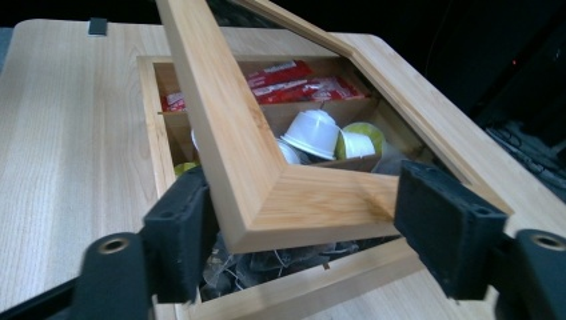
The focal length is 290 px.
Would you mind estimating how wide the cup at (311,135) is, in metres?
0.040
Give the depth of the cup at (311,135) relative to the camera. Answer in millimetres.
238
